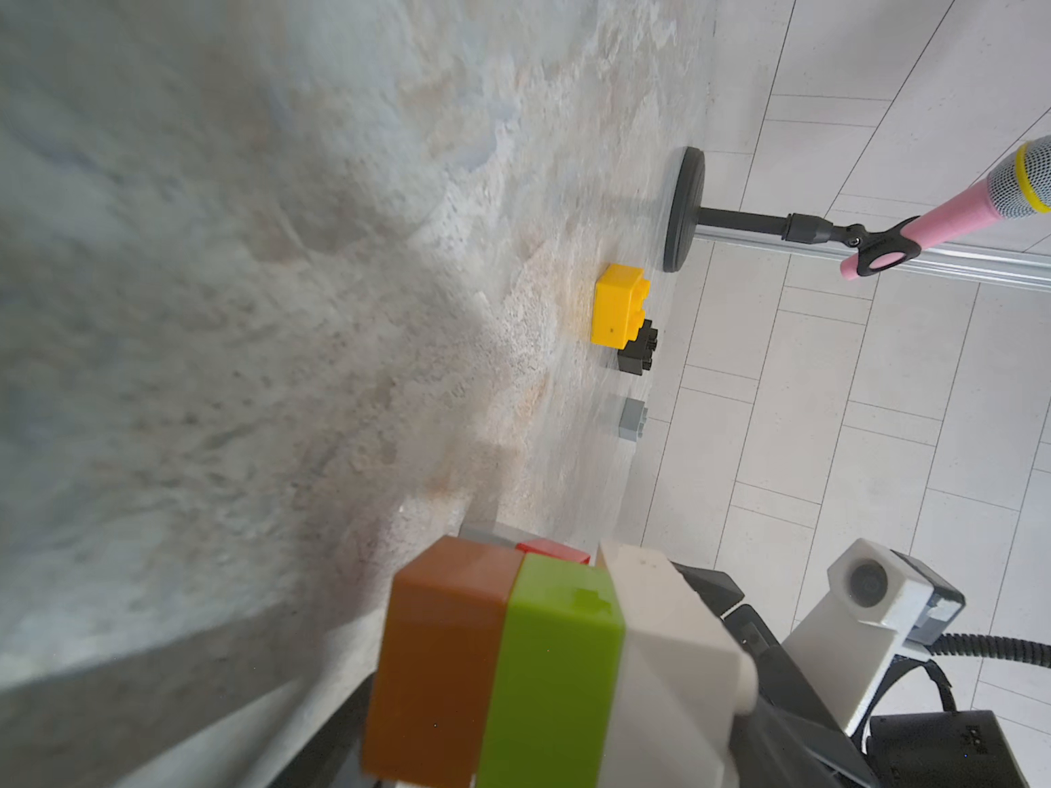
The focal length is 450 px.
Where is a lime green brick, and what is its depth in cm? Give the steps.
Location: (563, 629)
Edges: (495, 677), (612, 698)
Apparent size = sqrt((612 - 495)**2 + (698 - 677)**2) = 119 px
Real size ~ 1.7 cm
Depth = focal length * real size / apparent size = 450 * 1.7 / 119 = 6.4 cm
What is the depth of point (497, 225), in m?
0.11
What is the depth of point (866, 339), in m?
0.70
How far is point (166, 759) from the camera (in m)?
0.06
